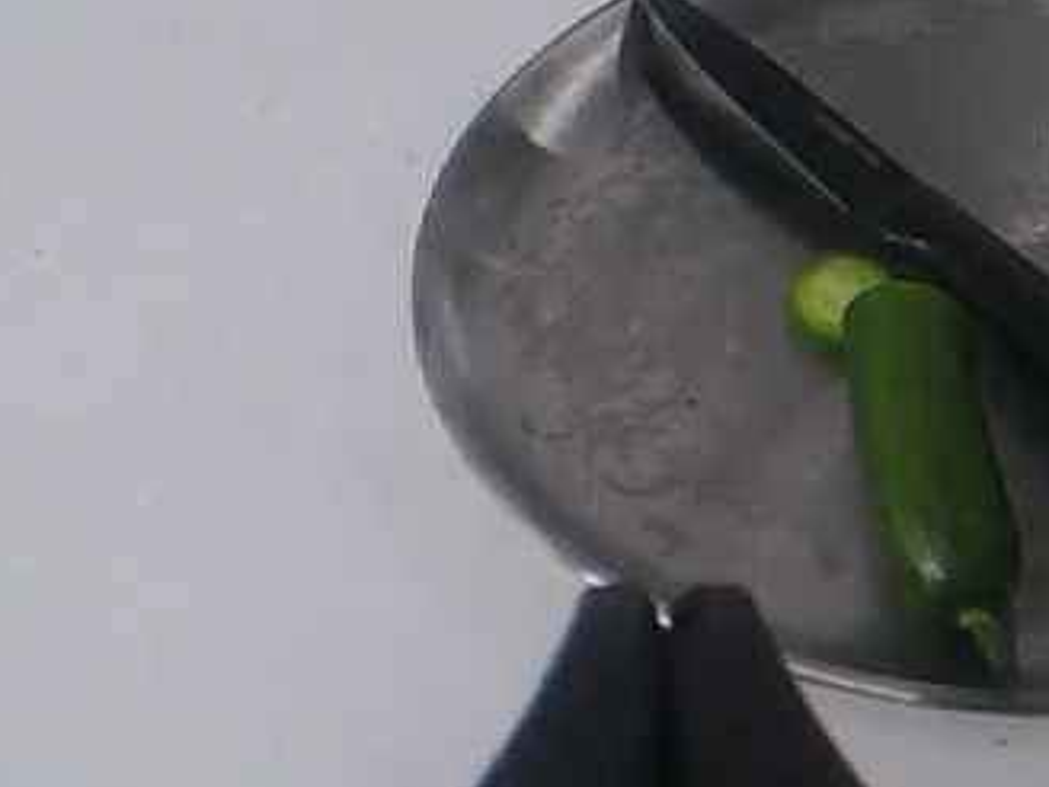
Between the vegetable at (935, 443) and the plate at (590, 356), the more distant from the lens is the plate.
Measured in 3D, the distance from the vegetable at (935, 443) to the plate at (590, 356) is 8 centimeters.
